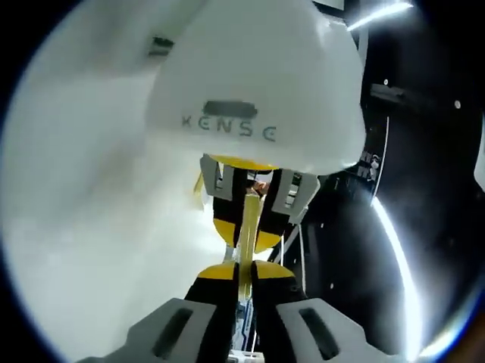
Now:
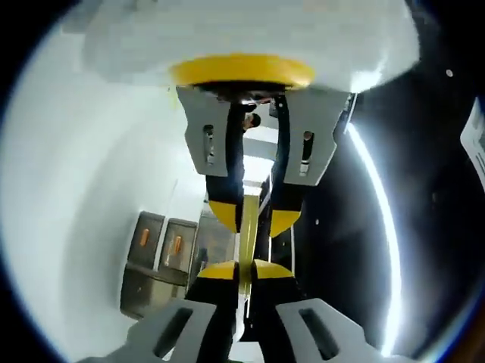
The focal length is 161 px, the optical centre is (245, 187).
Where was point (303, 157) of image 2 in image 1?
moved
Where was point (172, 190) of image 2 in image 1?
hidden
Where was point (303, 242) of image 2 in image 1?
hidden
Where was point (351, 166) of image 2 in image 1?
[367, 227]
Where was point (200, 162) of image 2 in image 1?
moved
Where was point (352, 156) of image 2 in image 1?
[369, 217]
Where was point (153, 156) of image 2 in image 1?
[176, 279]
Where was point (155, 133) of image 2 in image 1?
[178, 253]
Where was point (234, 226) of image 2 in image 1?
moved
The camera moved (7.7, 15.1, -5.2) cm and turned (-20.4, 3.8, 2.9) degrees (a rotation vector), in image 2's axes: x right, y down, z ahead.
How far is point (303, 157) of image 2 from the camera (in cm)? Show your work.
Match in image 1: it moved, so can't triangulate
Depth by eye ≈ 8.2 cm
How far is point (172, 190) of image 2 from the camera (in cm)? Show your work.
Match in image 1: hidden, so can't triangulate
Depth by eye ≈ 47.6 cm
